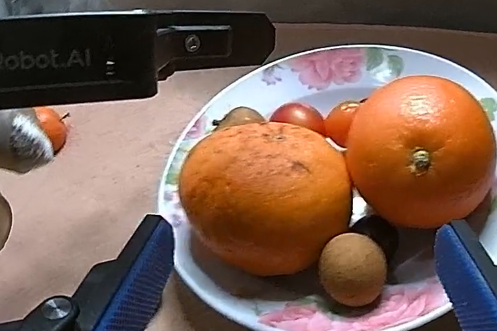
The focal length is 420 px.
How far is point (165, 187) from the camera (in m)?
0.203
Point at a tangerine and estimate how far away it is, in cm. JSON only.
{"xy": [421, 143], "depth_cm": 14.1}
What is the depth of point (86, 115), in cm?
31.7
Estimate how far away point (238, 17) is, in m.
0.136
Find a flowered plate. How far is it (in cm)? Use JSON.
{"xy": [288, 307], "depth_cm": 15.2}
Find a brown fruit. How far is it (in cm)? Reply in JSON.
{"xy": [353, 264], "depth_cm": 14.3}
